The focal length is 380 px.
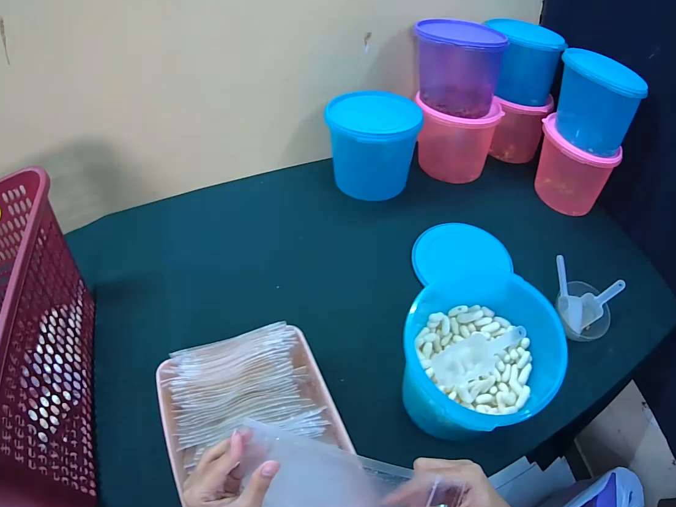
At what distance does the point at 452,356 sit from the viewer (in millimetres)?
481

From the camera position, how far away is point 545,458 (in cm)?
108.0

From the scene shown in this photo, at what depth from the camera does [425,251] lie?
2.330ft

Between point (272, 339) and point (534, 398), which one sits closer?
point (534, 398)

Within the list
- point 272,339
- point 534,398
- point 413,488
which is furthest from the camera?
point 272,339

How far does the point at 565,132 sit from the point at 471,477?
2.472ft

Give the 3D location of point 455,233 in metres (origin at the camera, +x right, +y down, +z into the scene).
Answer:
(0.238, -0.040, 0.737)

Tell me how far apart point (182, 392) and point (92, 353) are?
0.868 ft

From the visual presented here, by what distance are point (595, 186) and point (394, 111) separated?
0.554m

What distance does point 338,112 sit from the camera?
740 mm

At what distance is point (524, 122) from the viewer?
1031mm

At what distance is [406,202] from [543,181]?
0.382 meters

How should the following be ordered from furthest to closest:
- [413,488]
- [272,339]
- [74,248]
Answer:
[74,248]
[272,339]
[413,488]

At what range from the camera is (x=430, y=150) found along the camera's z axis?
87.2 centimetres

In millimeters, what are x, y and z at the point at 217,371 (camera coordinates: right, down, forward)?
(-158, 157, 461)

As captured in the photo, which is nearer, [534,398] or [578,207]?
[534,398]

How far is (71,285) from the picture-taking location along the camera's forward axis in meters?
0.528

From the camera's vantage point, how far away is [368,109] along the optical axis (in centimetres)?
73.1

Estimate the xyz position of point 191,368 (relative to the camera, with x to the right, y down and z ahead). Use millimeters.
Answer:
(-195, 154, 461)

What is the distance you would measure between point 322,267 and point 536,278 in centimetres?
43.4

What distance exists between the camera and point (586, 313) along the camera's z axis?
60.6cm

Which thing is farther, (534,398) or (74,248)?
(74,248)

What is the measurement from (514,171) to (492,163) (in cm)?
6.6
